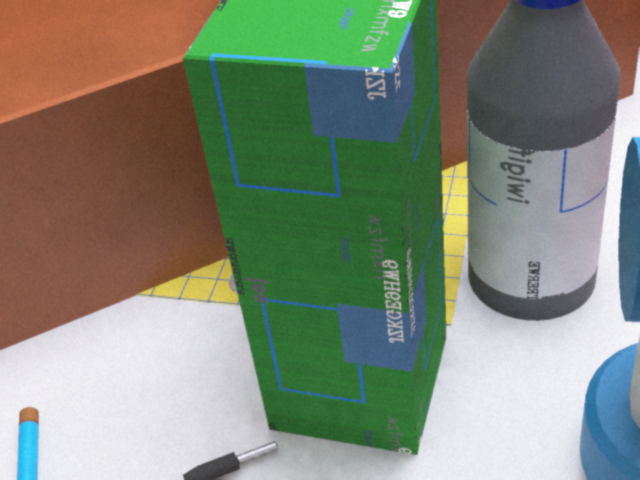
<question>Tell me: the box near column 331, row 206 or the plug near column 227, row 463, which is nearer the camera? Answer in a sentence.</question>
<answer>Measured from the camera, the closer of the box near column 331, row 206 and the plug near column 227, row 463 is the box.</answer>
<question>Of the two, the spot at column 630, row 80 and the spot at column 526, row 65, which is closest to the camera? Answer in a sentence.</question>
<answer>Of the spot at column 630, row 80 and the spot at column 526, row 65, nearest the camera position is the spot at column 526, row 65.</answer>
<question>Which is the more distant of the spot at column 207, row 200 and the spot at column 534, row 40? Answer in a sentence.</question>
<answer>Of the two, the spot at column 207, row 200 and the spot at column 534, row 40, the farther is the spot at column 207, row 200.</answer>
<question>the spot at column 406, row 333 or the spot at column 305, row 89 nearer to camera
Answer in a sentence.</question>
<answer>Of the spot at column 406, row 333 and the spot at column 305, row 89, nearest the camera position is the spot at column 305, row 89.</answer>
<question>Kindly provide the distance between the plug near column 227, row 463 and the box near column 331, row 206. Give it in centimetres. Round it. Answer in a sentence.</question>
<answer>The distance separating the plug near column 227, row 463 and the box near column 331, row 206 is roughly 14cm.</answer>
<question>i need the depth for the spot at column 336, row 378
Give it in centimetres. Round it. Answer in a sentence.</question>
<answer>Looking through the camera, the spot at column 336, row 378 is about 39cm away.</answer>
